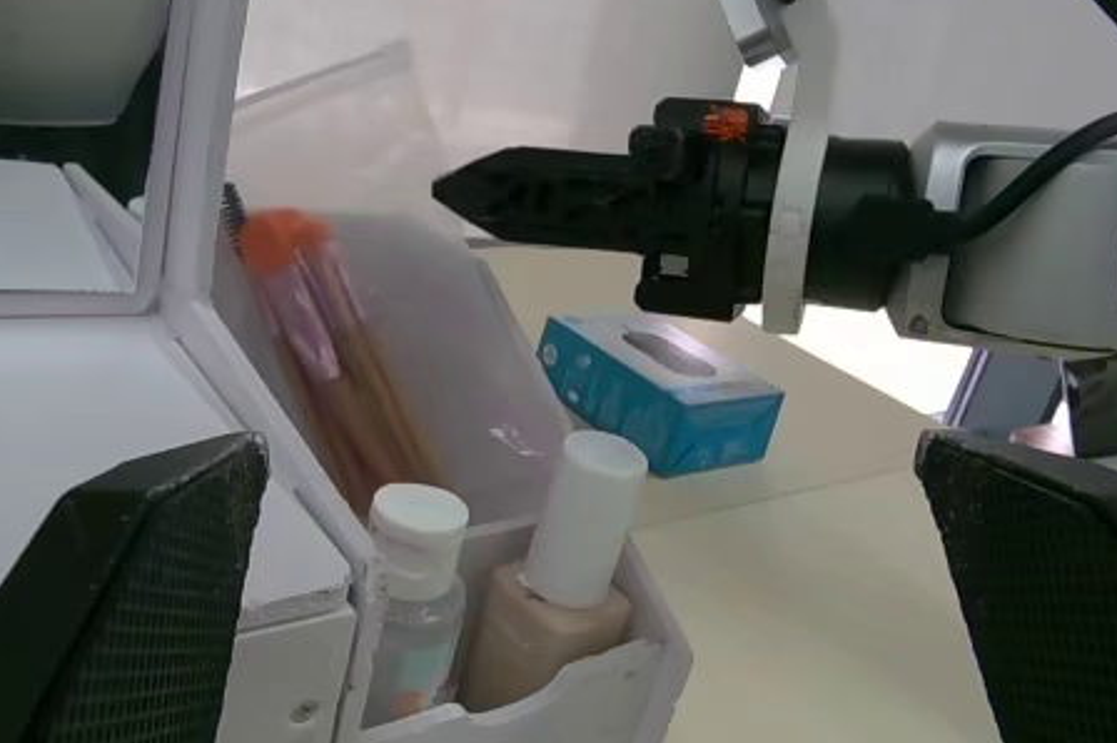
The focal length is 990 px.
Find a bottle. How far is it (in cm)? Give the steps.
Position in the image: (417, 519)
Edge pixels: (413, 713), (419, 483)
Size in the image = sqrt((419 - 413)^2 + (713 - 483)^2) = 230 px
Physical size: about 5.7 cm
Depth = focal length * physical size / size in the image = 990 * 5.7 / 230 = 24.5 cm
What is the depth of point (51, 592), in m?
0.07
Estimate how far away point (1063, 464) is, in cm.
8.4
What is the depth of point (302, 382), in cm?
33.3
